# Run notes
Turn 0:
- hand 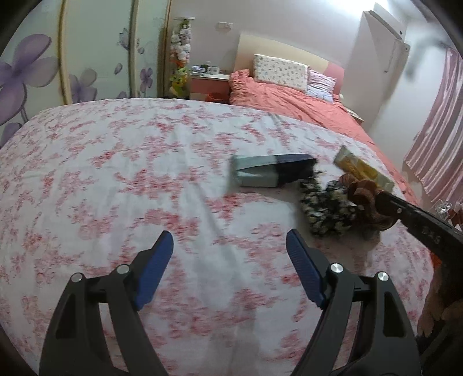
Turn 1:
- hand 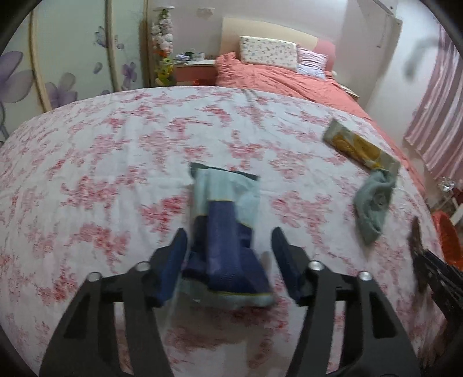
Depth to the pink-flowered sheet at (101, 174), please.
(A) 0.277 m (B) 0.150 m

B

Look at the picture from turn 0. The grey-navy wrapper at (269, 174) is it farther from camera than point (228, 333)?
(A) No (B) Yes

B

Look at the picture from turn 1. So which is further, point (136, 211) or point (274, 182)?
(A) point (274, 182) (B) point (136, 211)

A

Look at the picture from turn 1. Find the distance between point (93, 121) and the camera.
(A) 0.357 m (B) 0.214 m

B

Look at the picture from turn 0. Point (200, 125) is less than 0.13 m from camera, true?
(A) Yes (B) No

B

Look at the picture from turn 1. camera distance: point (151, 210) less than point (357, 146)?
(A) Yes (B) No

A

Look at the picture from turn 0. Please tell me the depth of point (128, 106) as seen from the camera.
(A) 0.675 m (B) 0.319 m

B

